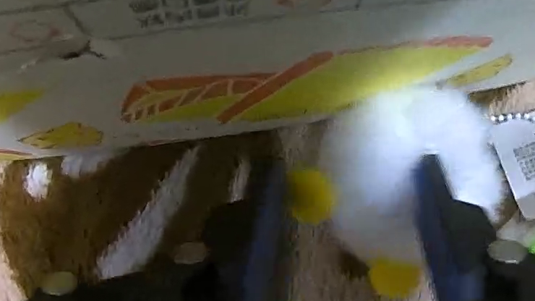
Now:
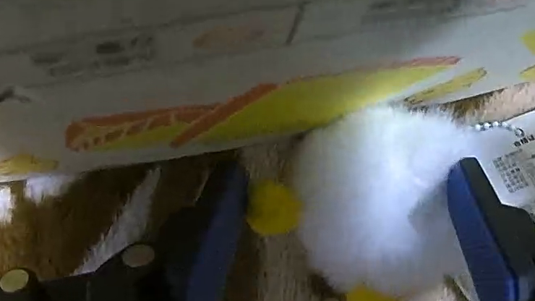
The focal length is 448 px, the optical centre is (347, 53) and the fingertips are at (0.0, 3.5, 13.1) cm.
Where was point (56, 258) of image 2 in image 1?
[90, 231]
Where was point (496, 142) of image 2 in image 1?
[518, 133]
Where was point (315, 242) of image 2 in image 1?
[346, 221]
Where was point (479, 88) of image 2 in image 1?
[504, 78]
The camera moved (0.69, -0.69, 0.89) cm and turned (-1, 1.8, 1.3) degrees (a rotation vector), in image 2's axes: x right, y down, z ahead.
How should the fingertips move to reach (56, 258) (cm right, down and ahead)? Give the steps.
Same point in image 1: (90, 231)
Lens distortion: too large to triangulate
Depth ≈ 11.2 cm
Right of the camera ≈ -9.6 cm
Down from the camera ≈ 6.7 cm
From the fingertips = (right, down, depth) - fingertips = (-9.6, 6.7, 11.2) - (0.0, 3.5, 13.1) = (-9.6, 3.2, -1.9) cm
Between the fingers? no
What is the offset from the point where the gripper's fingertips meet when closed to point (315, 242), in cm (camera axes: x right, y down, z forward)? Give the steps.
Same point in image 1: (346, 221)
Lens distortion: too large to triangulate
Depth ≈ 12.3 cm
Right of the camera ≈ -1.0 cm
Down from the camera ≈ 5.5 cm
From the fingertips = (right, down, depth) - fingertips = (-1.0, 5.5, 12.3) - (0.0, 3.5, 13.1) = (-1.0, 2.0, -0.8) cm
Between the fingers? maybe
